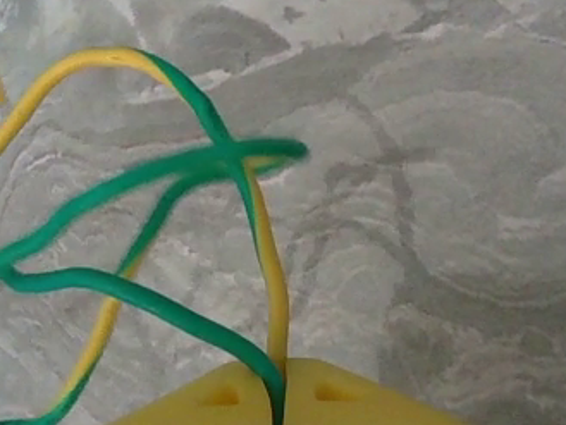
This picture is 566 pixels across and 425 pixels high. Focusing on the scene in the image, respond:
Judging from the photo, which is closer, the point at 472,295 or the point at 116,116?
the point at 472,295

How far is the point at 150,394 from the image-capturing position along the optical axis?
0.142 meters

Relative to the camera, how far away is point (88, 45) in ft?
0.474

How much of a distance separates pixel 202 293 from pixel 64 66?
6.0 cm

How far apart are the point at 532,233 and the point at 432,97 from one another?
0.087ft

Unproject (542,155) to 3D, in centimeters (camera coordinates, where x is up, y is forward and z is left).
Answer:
(0.9, 10.2, -3.9)

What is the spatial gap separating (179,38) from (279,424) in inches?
3.28

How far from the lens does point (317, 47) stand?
118 mm

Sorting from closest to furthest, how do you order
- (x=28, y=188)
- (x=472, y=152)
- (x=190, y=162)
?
(x=472, y=152)
(x=190, y=162)
(x=28, y=188)

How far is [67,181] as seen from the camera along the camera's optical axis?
0.150 m

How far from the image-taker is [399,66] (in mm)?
112

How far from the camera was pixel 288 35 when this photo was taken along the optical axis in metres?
0.121

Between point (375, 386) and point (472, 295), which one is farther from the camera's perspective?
point (472, 295)

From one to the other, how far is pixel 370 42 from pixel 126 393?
0.290 ft

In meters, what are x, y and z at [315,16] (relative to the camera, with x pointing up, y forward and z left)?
(0.035, 0.118, -0.006)

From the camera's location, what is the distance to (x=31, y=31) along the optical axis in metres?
0.153

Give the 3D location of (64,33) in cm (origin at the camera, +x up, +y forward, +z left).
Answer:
(4.0, 14.8, 4.9)

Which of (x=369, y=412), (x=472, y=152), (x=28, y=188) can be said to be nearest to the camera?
(x=369, y=412)

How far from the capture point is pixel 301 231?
123 mm

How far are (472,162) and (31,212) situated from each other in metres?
0.101

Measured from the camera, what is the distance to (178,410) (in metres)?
0.079

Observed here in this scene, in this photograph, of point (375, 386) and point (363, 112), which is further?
point (363, 112)
